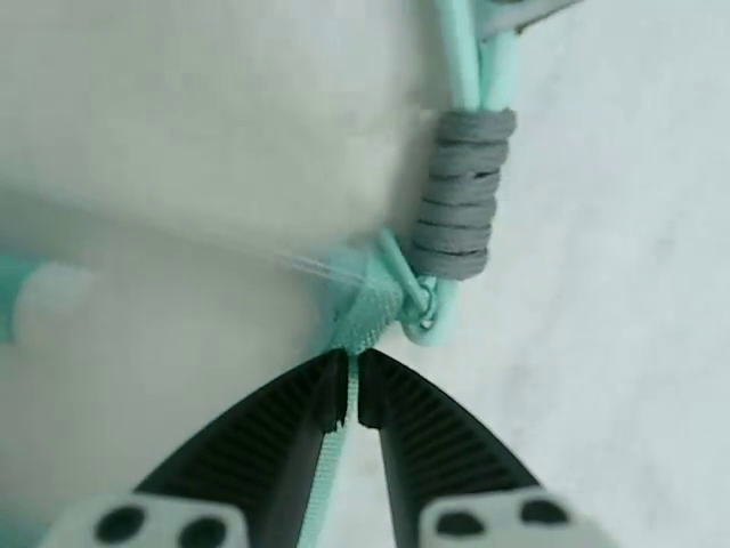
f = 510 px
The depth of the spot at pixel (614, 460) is 16.8 centimeters.
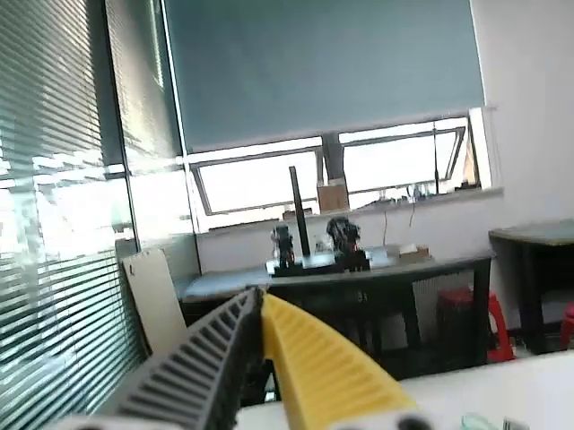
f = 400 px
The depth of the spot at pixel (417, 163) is 223.5 centimeters.
